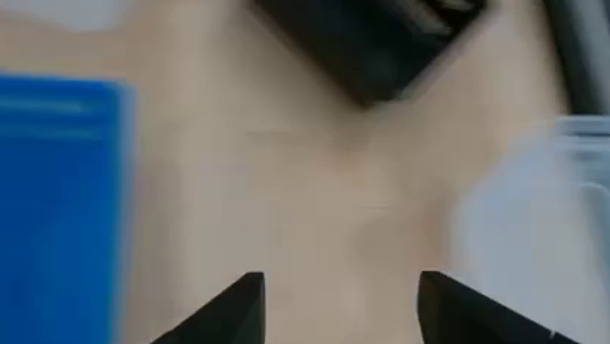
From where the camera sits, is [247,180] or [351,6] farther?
[351,6]

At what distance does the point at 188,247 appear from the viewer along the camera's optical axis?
282 mm

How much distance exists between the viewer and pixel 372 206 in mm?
320

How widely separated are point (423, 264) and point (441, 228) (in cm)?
2.9

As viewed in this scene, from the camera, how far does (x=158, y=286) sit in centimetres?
27.1

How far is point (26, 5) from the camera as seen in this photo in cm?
31.0

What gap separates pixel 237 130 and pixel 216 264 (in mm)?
89

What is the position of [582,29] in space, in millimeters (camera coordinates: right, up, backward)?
(223, 114, -398)

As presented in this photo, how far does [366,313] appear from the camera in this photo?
11.59 inches

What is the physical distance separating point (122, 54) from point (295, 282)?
7.21 inches

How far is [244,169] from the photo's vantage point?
12.12 inches

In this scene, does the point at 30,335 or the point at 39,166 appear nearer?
the point at 30,335

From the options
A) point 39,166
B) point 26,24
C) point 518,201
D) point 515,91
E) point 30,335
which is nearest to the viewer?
point 30,335

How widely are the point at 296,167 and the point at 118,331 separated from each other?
0.478 feet

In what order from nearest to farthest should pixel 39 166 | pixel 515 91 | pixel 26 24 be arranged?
pixel 39 166, pixel 26 24, pixel 515 91

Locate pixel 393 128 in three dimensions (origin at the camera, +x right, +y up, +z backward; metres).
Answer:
(0.062, 0.030, -0.344)

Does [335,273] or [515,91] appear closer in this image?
[335,273]

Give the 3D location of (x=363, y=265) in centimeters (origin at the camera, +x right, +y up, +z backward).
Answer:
(3.7, -6.0, -30.5)

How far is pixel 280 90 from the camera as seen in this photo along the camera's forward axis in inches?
13.13

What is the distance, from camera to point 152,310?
0.266 meters

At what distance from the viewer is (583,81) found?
38.3cm

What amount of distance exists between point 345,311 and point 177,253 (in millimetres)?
108

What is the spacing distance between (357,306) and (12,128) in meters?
0.225
